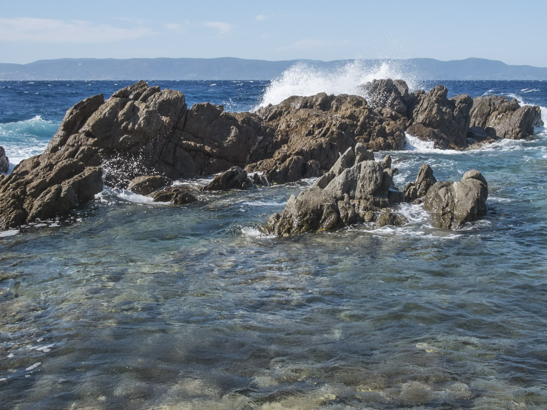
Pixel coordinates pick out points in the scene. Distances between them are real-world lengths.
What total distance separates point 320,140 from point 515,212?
365 inches

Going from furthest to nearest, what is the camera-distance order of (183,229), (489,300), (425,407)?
1. (183,229)
2. (489,300)
3. (425,407)

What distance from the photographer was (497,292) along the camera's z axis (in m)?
9.22

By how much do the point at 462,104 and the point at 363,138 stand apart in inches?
345

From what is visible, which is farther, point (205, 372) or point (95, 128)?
point (95, 128)

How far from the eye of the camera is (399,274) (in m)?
10.3

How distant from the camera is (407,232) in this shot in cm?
1331

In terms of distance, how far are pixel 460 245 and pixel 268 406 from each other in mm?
7573

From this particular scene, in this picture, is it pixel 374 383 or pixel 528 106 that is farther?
pixel 528 106

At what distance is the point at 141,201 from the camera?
56.8ft

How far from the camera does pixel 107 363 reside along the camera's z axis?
7023mm

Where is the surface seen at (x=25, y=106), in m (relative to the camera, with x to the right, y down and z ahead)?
(-20.68, -8.24, 49.85)

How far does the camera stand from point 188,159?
69.2 ft

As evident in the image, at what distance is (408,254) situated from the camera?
38.2ft

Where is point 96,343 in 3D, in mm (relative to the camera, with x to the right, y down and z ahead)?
(-2266, 1786, 7602)

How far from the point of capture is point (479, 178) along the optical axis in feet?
49.9

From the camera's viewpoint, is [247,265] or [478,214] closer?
[247,265]

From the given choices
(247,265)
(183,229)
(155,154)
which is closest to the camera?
(247,265)

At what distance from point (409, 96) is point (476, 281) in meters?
25.1

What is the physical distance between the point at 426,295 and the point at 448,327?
1.34 m

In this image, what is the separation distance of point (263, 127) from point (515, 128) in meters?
17.7

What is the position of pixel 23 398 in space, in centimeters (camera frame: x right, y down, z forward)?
(-263, 205, 630)

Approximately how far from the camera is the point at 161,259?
11.7 meters
